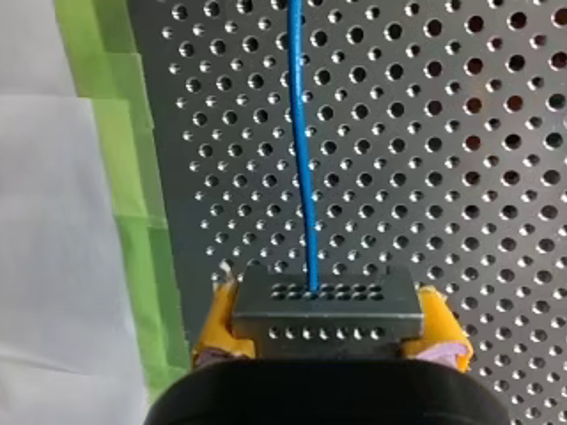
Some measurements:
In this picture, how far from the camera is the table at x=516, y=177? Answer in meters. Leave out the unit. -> 0.288
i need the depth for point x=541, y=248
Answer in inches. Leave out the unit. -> 11.6
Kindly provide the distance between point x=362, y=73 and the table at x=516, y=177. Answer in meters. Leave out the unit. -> 0.103
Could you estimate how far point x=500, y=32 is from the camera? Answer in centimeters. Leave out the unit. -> 26.1
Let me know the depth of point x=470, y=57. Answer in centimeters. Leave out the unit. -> 26.9
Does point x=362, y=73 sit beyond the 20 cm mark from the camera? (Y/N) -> Y.
